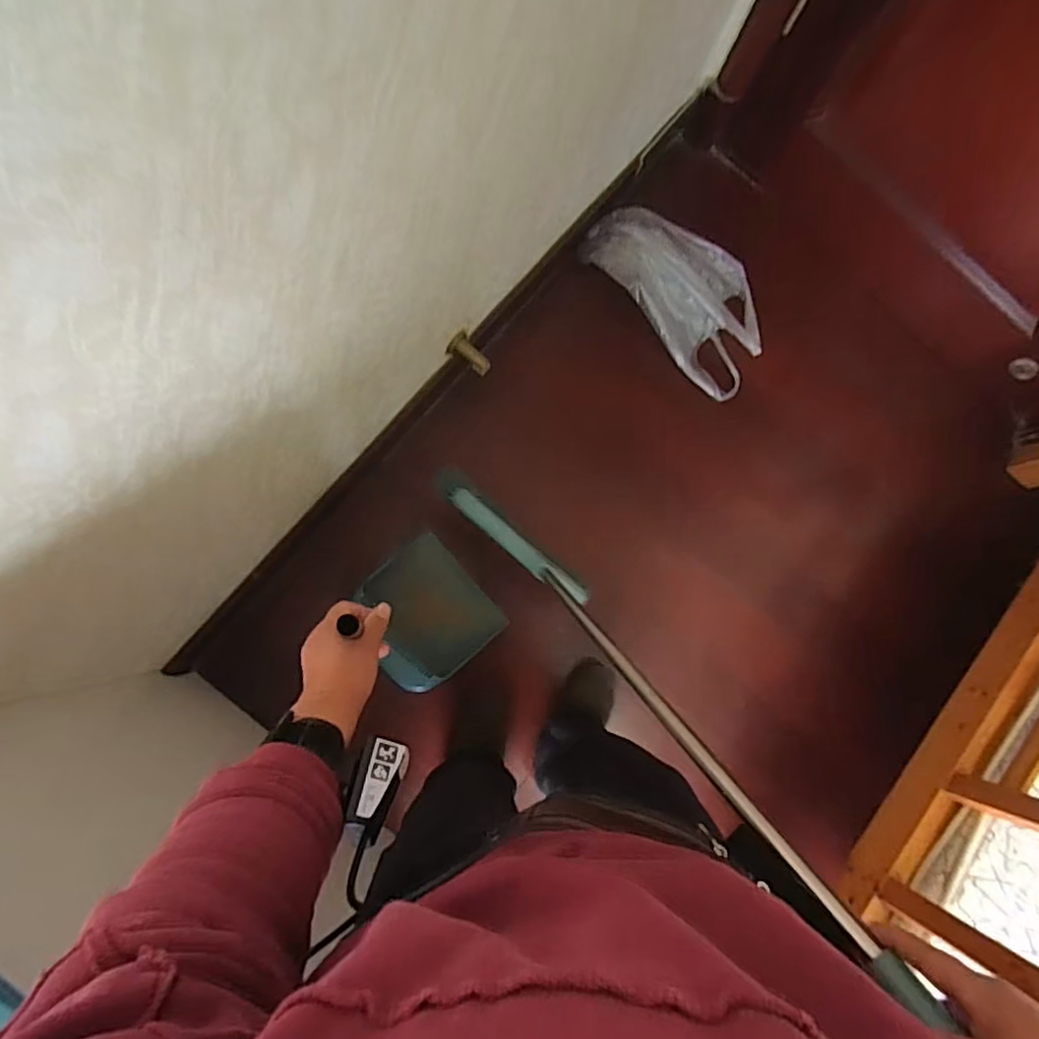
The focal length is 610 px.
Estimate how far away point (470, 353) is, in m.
1.100
